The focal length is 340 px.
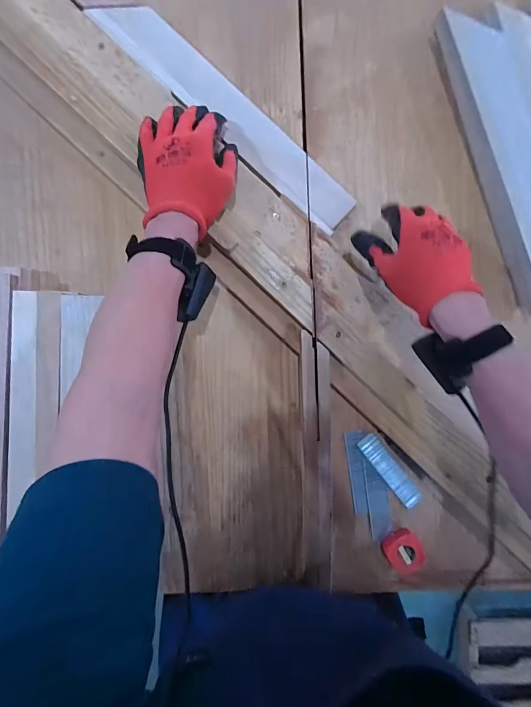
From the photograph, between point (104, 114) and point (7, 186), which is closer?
point (104, 114)

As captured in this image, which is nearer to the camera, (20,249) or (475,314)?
(475,314)

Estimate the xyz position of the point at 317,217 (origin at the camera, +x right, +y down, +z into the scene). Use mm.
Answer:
(68, -180, 449)

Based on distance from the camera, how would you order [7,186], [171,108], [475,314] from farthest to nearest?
[7,186] → [171,108] → [475,314]

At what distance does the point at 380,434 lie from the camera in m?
0.464

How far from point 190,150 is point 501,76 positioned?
0.398 m

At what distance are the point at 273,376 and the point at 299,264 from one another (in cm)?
15.2

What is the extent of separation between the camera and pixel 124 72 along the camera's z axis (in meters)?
0.444

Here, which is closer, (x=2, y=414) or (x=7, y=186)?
(x=2, y=414)

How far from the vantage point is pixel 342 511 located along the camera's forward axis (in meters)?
0.472

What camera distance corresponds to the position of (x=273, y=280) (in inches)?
16.70

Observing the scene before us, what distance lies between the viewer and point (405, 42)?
0.457 m

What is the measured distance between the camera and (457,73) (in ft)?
1.409

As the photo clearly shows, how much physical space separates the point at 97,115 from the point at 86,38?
12.2cm

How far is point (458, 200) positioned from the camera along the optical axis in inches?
17.83

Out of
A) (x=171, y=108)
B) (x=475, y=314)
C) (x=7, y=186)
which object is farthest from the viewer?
(x=7, y=186)

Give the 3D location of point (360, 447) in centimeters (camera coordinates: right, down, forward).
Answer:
(13.1, 12.9, 46.7)

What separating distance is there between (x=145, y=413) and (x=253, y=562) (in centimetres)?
32.9

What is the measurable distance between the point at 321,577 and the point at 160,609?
23.4 cm

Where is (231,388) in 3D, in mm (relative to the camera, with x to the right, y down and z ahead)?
(-47, 48, 467)

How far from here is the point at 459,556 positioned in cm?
46.1

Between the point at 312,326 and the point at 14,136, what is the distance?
0.477m

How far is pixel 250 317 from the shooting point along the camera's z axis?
46.2 centimetres
